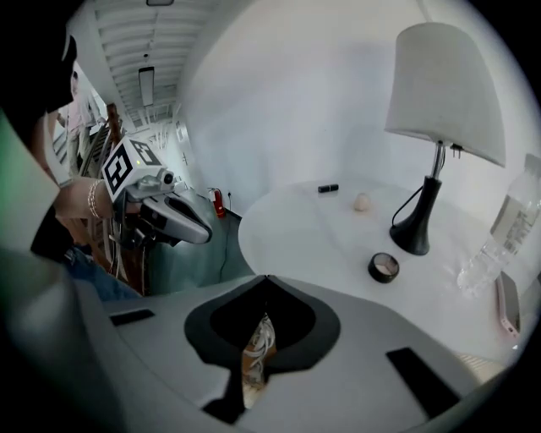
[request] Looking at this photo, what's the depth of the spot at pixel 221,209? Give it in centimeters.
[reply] Roughly 206.4 centimeters from the viewpoint.
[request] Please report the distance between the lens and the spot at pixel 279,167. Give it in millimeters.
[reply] It's about 853 millimeters away.
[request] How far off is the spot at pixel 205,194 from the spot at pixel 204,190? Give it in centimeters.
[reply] Somewhere around 15.1 centimeters.
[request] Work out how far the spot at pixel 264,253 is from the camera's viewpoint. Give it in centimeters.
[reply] It's 24.5 centimeters away.
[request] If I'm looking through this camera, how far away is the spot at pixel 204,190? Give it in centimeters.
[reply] 262.3 centimeters or so.
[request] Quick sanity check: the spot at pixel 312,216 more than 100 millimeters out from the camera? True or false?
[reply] true
